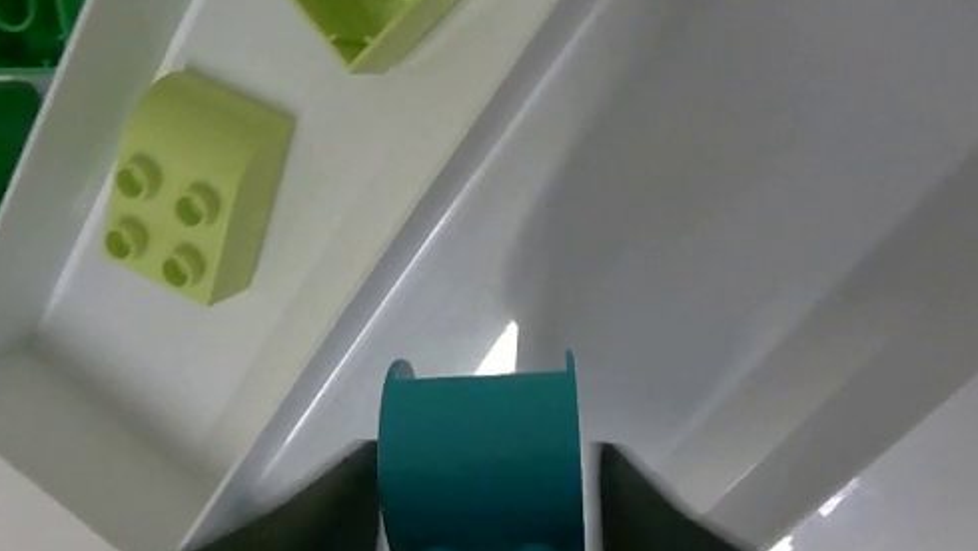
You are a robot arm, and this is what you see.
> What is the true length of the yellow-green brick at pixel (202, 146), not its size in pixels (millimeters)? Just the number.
51
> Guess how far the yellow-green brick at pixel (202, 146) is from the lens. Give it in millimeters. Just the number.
181
